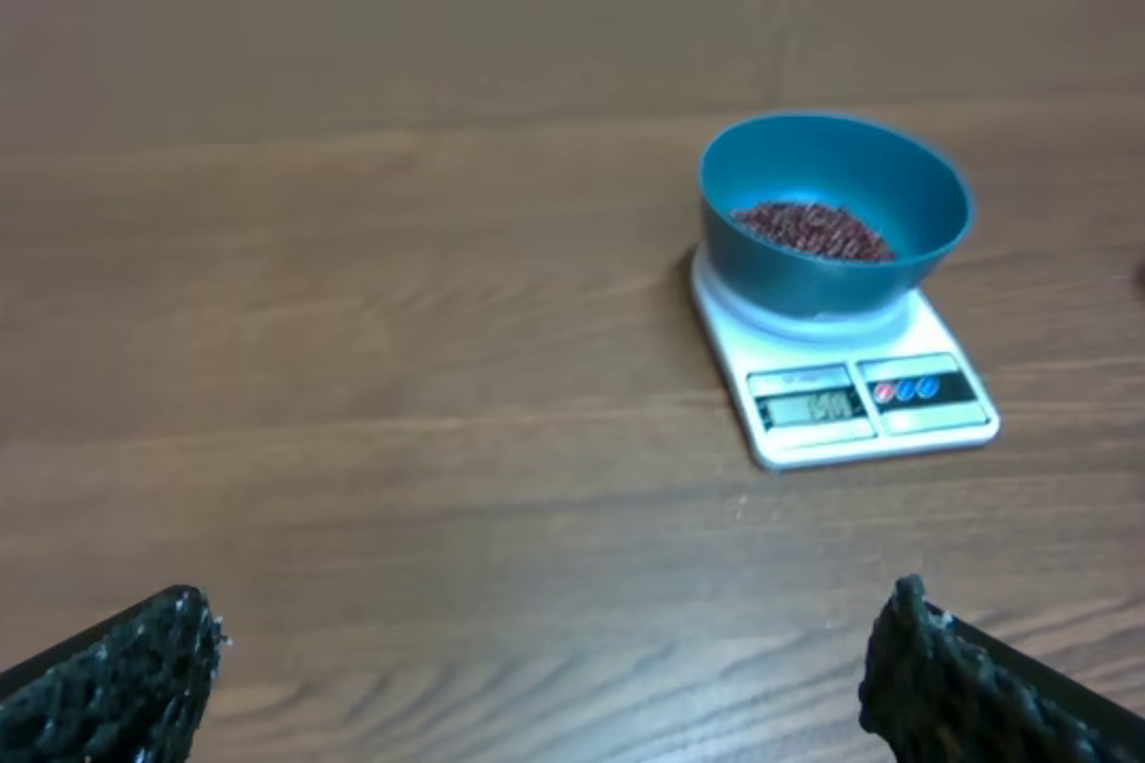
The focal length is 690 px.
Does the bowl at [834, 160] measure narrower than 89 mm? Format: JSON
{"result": false}
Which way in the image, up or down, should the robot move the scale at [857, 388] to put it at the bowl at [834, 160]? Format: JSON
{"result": "up"}
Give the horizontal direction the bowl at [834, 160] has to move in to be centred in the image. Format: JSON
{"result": "left"}
